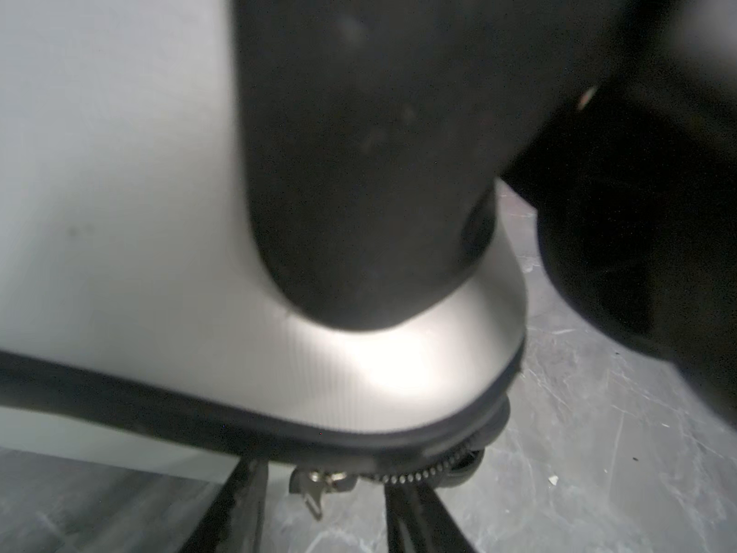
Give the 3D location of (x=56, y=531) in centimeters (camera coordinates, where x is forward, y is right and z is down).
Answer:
(12.1, -14.0, 10.7)

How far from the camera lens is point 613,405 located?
0.771 feet

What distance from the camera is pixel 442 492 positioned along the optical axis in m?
0.169

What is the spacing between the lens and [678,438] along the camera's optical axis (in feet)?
0.740

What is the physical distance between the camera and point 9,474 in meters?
0.130

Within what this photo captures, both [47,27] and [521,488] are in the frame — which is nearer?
[47,27]

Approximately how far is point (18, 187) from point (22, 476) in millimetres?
184

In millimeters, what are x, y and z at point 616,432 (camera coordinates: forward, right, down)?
(219, 156, 93)

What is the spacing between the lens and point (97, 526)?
126 millimetres

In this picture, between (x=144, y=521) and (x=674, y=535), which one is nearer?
(x=144, y=521)

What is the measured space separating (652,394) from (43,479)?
38.0 centimetres

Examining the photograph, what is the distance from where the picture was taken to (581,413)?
22.5 cm

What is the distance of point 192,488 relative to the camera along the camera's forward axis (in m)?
0.144

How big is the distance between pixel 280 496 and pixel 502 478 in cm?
12.2

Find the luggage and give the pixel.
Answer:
(95, 215)

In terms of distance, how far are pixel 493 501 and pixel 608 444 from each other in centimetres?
9.2

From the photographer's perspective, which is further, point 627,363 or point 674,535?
point 627,363

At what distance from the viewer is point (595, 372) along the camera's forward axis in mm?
255
